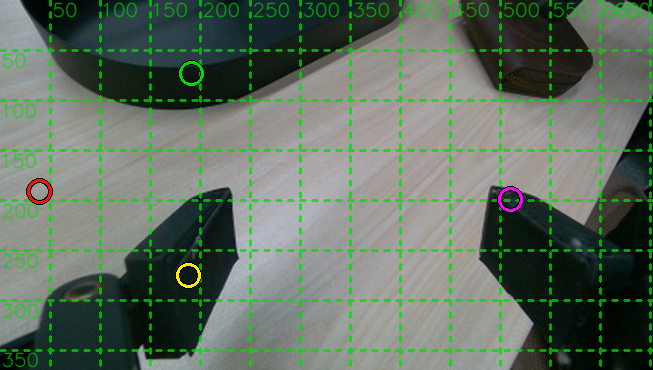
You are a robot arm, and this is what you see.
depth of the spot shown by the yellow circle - 0.071 meters
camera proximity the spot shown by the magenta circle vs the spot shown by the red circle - the spot shown by the magenta circle
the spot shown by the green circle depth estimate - 0.172 meters
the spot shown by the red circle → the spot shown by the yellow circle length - 0.129 meters
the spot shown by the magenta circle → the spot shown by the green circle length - 0.158 meters
